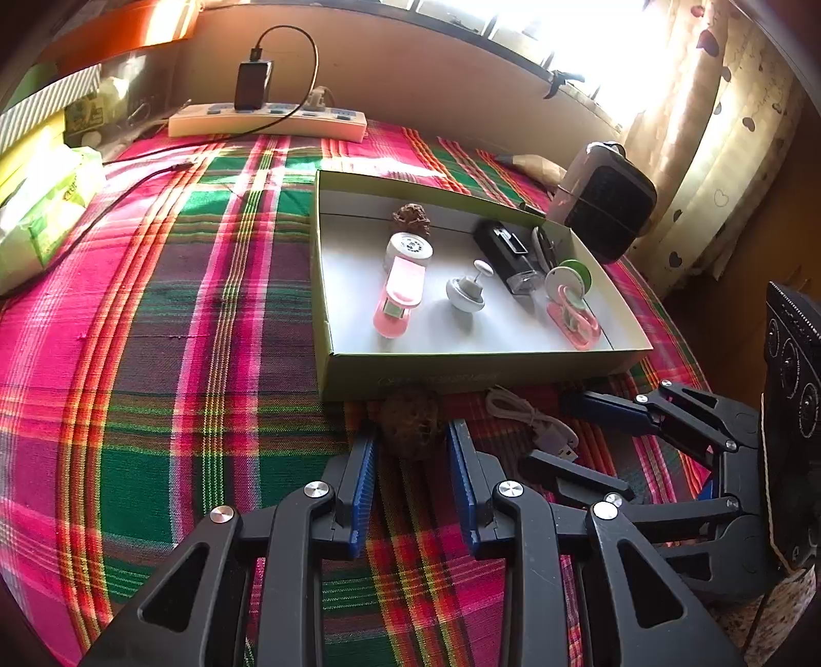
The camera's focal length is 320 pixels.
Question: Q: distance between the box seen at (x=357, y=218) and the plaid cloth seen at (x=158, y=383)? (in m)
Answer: 0.168 m

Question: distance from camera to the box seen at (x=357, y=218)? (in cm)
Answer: 21.2 cm

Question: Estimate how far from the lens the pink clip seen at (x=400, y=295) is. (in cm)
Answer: 14.3 cm

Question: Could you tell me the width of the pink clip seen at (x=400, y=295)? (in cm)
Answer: 1.7 cm

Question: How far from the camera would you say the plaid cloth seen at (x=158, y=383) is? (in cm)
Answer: 10.6 cm

